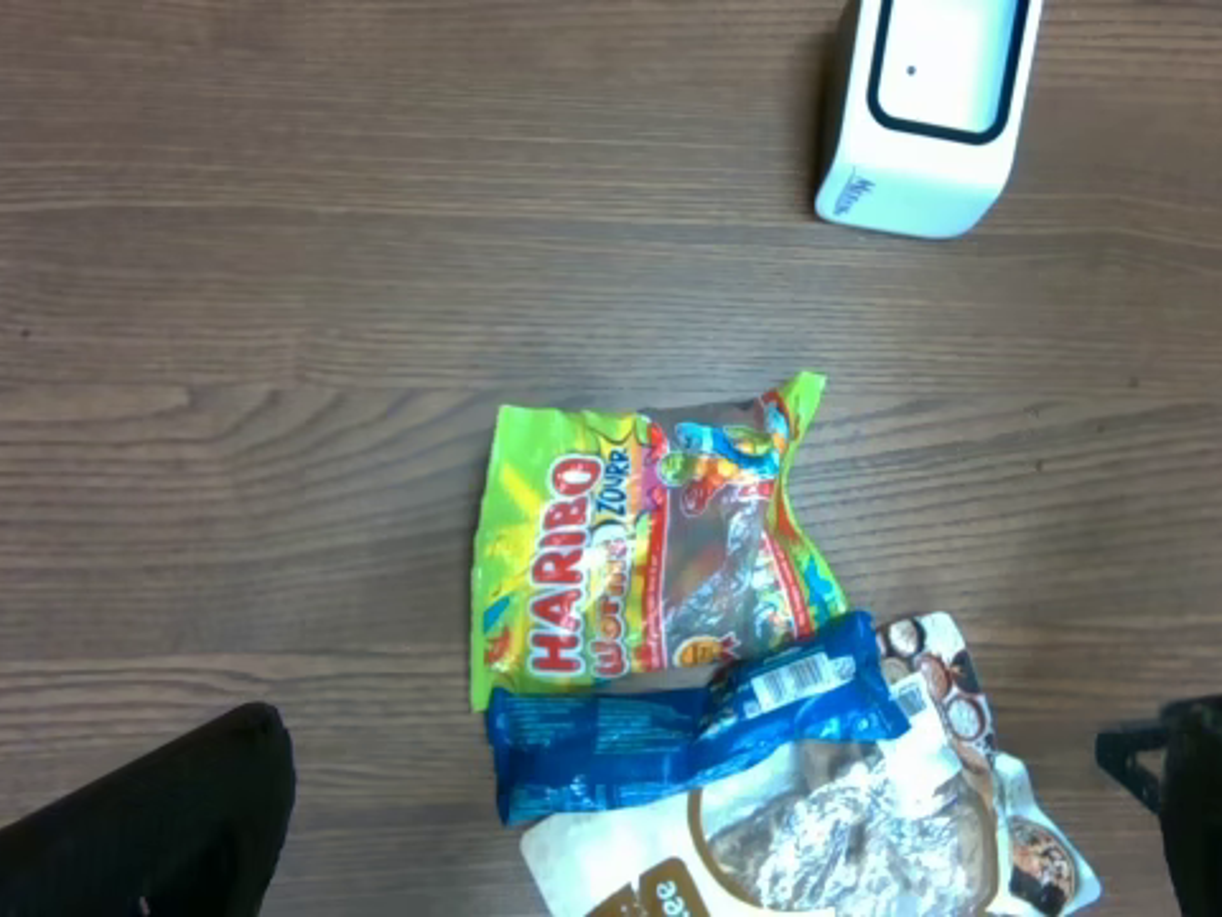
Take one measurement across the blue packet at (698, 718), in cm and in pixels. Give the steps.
Physical span: about 17.8 cm
Edges: (493, 763), (882, 679)
Span in the image = sqrt((882 - 493)^2 + (763 - 679)^2) = 398 px
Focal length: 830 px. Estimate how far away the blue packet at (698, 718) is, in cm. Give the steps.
Depth = focal length * physical span / span in the image = 830 * 17.8 / 398 = 37.1 cm
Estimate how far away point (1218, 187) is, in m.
0.498
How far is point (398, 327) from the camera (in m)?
0.402
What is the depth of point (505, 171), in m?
0.422
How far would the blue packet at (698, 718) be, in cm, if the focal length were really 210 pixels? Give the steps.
Depth = focal length * physical span / span in the image = 210 * 17.8 / 398 = 9.4 cm
